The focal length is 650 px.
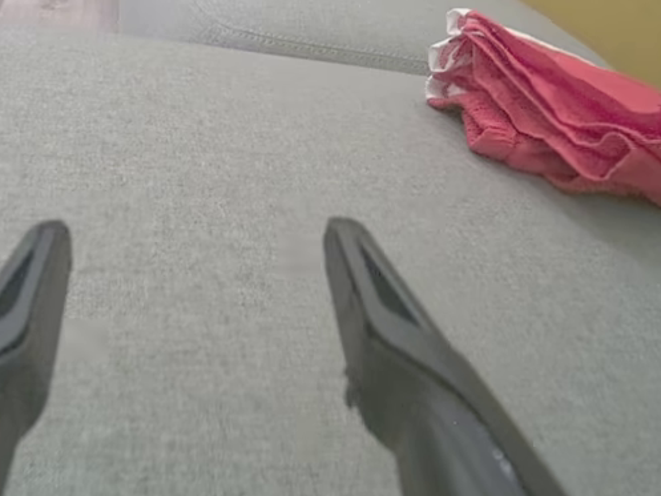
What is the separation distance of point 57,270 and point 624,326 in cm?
25.1

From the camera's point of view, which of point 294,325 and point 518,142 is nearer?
point 294,325

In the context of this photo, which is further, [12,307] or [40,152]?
[40,152]

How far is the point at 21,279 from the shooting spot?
0.08 metres

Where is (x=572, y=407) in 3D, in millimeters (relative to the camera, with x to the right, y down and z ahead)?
(79, 53, 243)

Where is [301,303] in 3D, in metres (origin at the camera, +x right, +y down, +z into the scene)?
(-0.011, 0.020, 0.234)

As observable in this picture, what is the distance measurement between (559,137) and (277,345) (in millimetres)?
206

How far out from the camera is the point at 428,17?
739 millimetres

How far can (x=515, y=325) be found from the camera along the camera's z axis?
10.40 inches

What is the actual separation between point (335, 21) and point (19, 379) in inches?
25.35

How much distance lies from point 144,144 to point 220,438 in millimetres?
149

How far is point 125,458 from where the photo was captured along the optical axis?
6.71 inches

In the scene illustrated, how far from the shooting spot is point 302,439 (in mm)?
195

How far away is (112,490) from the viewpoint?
16.4cm

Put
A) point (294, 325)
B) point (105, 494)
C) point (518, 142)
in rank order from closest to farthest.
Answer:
point (105, 494) → point (294, 325) → point (518, 142)

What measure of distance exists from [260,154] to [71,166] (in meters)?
0.09

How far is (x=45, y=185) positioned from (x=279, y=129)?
0.433 feet

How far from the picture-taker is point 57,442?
0.545ft

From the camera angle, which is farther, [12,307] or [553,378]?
[553,378]

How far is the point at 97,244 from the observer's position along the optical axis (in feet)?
0.73

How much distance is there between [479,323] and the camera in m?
0.26

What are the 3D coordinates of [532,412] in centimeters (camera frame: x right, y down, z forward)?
(6.4, 5.3, 23.4)

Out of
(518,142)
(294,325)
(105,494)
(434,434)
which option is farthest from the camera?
(518,142)
